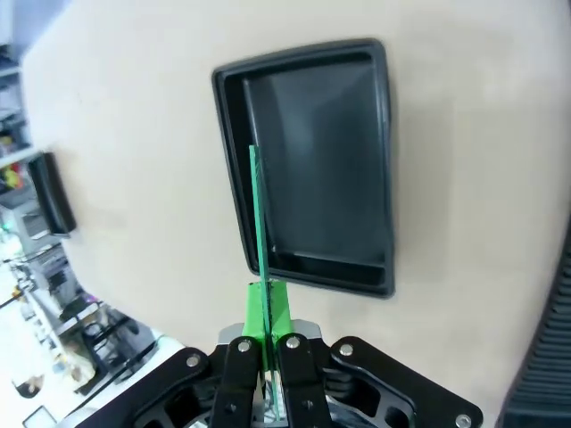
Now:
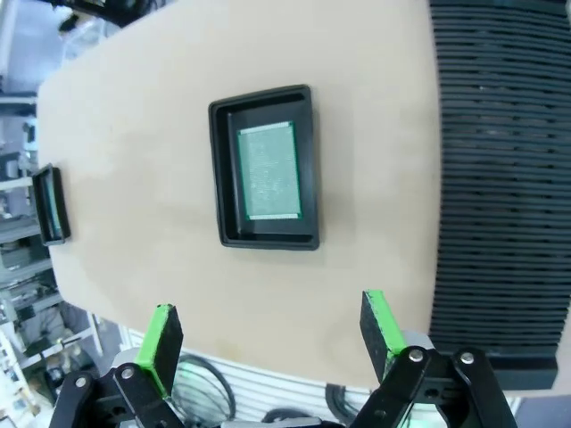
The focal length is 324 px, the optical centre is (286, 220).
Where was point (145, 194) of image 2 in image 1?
[147, 189]
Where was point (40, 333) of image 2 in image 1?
[75, 292]
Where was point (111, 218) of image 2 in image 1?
[114, 212]
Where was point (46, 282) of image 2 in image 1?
hidden
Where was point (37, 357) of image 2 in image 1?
[73, 320]
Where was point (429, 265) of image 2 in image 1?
[532, 315]
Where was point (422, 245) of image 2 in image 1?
[529, 291]
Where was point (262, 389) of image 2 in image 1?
hidden
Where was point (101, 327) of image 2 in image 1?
hidden
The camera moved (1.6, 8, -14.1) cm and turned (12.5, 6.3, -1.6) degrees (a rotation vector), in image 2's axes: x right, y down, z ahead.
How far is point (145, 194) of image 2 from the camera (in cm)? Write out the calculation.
In image 1: (147, 189)
Lens distortion: too large to triangulate
Depth by eye ~ 50.5 cm
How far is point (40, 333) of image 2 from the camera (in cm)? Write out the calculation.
In image 1: (75, 292)
Lens distortion: too large to triangulate
Depth by eye ~ 217.2 cm
